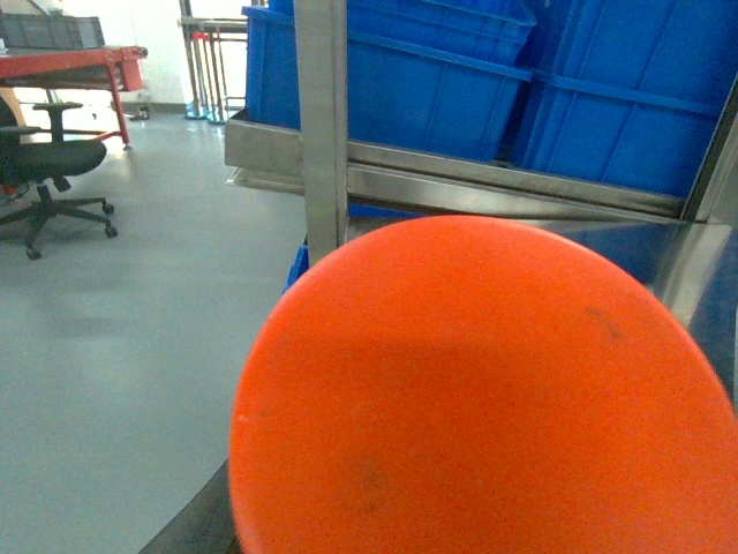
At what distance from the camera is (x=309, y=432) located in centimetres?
6.5

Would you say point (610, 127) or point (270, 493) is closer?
point (270, 493)

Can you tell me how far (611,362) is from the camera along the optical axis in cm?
6.7

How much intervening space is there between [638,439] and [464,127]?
813mm

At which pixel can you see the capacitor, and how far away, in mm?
[484,392], 67 mm

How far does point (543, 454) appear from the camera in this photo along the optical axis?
63 millimetres

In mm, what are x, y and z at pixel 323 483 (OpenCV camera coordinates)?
(-7, 27, 62)

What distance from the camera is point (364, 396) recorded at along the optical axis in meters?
0.067

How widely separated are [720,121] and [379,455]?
0.860 meters

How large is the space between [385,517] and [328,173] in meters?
0.674

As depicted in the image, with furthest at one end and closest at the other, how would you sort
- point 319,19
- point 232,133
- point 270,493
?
point 232,133 > point 319,19 > point 270,493

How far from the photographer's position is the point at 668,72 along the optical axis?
71.3 centimetres

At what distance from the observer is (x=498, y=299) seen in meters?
0.072

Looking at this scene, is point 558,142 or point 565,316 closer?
point 565,316

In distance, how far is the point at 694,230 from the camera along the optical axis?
28.68 inches

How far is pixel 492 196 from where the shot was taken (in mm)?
738

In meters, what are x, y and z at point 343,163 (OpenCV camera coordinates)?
(-0.050, -0.184, 0.696)
